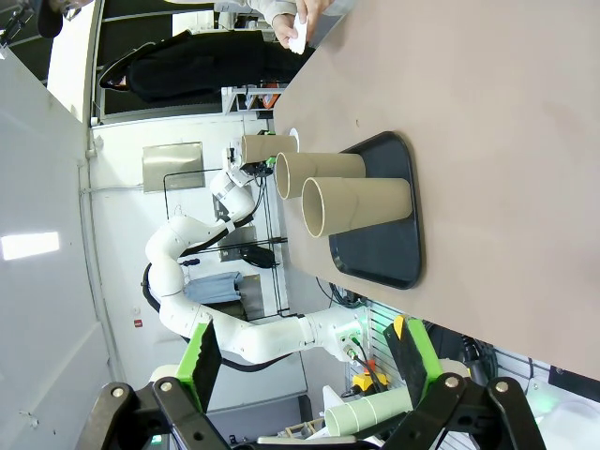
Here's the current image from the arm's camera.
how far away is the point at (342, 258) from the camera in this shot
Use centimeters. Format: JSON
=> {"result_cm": 78.6}
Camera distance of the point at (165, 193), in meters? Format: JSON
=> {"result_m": 4.056}
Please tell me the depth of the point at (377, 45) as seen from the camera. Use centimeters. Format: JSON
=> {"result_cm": 52.3}
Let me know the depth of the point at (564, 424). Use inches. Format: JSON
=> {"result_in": 13.1}
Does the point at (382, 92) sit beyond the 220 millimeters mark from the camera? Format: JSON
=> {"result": true}
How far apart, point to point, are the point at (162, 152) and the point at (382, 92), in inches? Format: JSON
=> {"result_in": 160.9}
